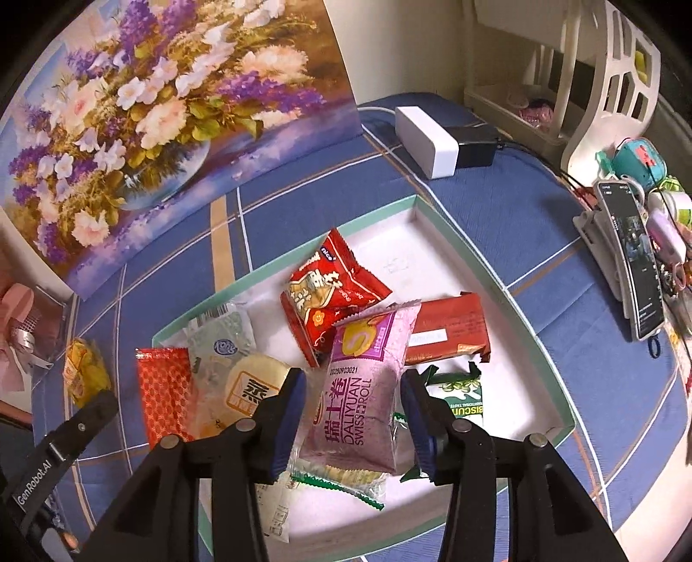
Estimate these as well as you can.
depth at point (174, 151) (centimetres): 24.2
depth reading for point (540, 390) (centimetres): 15.0
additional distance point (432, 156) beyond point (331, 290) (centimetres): 6.4
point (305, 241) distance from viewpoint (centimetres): 25.3
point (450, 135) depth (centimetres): 22.4
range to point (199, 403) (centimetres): 15.5
